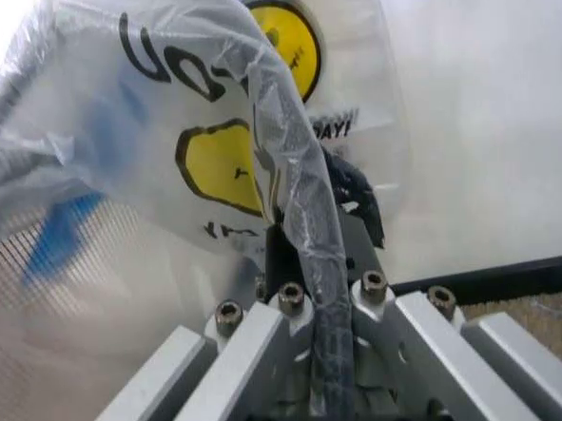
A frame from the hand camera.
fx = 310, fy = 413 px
Query: The surface at (419, 93) farther than the yellow smiley at (222, 164) by, in cm? Roughly is fine.
Result: Approximately 22 cm
Query: The surface at (523, 237) farther than the surface at (389, 90) by, in cm? Roughly is fine.
Result: Approximately 9 cm
Query: The surface at (343, 13) farther than the surface at (76, 65) by, in cm? Roughly is fine.
Result: Approximately 18 cm
Query: The surface at (548, 77) farther than the surface at (58, 157) by, in cm? Roughly is fine.
Result: Approximately 18 cm
Query: Checking: how far is the surface at (389, 90) from the surface at (548, 77), in cm? Roughly is fine.
Result: Approximately 17 cm
Query: Now find how far the surface at (343, 13) is from the yellow smiley at (222, 164). Measure in cm. Roughly is fine.
Result: Approximately 23 cm
